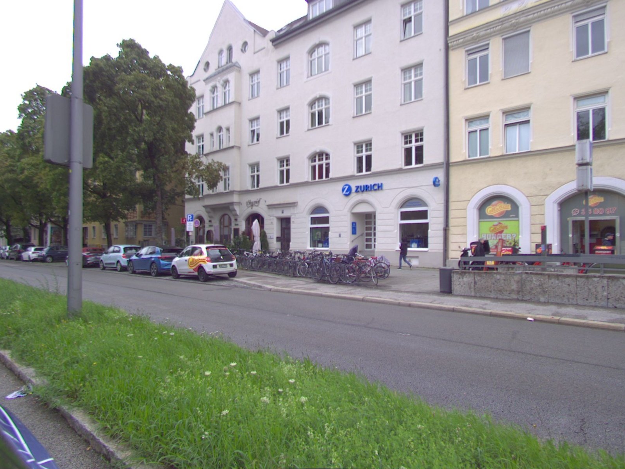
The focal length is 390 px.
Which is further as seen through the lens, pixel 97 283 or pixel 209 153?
pixel 209 153

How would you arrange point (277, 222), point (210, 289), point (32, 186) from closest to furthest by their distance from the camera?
point (210, 289) < point (277, 222) < point (32, 186)

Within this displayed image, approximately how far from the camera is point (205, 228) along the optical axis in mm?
34664

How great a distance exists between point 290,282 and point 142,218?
34430 millimetres

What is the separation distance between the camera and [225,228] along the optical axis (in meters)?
33.0

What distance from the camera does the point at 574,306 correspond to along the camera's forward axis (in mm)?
8693

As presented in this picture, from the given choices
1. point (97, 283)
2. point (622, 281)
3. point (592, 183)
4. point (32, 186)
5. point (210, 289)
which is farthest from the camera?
point (32, 186)

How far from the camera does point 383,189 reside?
2220 cm

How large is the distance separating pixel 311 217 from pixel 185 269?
34.8ft

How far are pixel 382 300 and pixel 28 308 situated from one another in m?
7.77

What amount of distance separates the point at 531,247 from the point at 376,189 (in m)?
8.67

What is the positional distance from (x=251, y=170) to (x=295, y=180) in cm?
543

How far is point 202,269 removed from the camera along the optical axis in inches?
667

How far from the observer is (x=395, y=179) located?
21.7 metres

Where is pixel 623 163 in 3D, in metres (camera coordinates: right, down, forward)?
(12.09, -2.68, 14.82)

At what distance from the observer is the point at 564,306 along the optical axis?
883 cm

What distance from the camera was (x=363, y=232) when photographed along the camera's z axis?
24.7 meters

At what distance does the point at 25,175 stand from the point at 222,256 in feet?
91.4

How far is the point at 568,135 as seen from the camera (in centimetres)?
1610

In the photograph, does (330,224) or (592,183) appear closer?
(592,183)

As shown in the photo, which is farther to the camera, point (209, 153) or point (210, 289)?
point (209, 153)

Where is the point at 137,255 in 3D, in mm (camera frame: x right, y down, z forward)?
(-9362, 1075, 21080)

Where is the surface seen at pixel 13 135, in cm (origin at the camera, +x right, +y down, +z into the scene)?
(-3032, -978, 4039)
